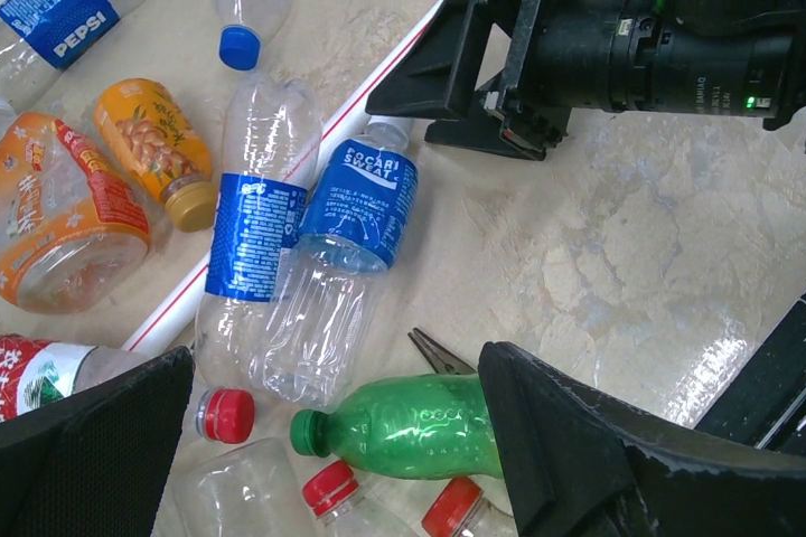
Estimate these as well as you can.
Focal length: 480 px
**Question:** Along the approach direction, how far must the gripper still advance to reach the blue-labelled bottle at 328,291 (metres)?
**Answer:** 0.112 metres

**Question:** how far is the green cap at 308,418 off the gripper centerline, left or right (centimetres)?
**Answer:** left 3.2 centimetres

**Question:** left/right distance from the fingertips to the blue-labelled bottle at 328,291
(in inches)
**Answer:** left 0.7 inches

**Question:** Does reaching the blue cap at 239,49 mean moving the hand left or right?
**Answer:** left

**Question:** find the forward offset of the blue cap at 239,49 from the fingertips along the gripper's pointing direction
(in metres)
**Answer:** 0.291 metres

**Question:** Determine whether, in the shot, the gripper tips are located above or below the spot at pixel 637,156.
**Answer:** below

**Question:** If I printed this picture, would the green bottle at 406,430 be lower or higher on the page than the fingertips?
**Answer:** lower

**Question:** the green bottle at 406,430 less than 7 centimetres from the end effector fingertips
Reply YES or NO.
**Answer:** NO

